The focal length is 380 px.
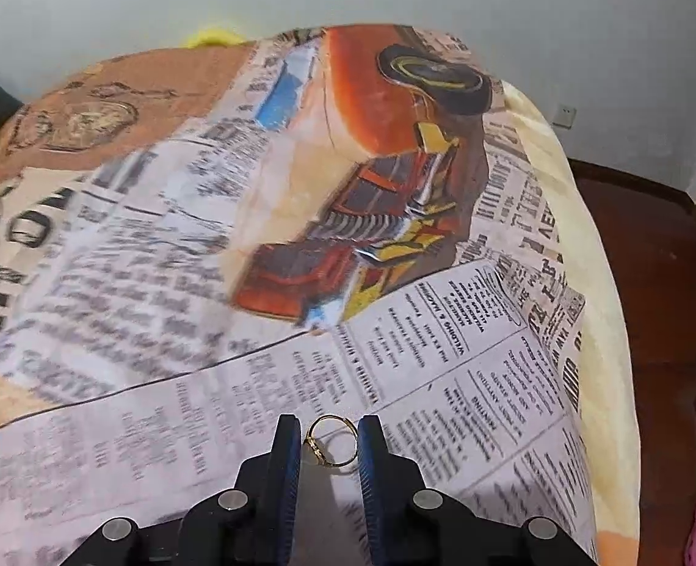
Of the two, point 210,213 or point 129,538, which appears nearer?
point 129,538

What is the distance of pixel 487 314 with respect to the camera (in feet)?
0.574

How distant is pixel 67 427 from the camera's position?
0.363ft

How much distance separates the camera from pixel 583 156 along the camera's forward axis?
128.2 cm

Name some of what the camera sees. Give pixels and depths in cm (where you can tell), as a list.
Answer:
- thin gold ring (331, 441)
- newspaper-print blanket (212, 237): 21.8 cm

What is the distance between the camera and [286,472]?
0.082 meters

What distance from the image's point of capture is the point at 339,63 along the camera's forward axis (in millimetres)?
438

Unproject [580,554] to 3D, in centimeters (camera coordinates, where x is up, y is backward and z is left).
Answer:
(-5.3, -5.1, -5.0)

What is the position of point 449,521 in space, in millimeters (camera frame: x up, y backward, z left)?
(-49, -65, -22)

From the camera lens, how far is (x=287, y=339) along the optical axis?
160mm

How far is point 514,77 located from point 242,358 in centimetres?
135.7

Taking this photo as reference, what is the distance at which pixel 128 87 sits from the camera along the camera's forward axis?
453mm

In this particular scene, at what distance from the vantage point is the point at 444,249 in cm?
20.6

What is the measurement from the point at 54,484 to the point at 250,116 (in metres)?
0.427

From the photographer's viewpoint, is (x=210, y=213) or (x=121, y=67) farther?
(x=121, y=67)

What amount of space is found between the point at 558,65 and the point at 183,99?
1233mm

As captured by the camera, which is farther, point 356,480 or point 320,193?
point 320,193

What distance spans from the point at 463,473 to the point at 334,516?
51mm
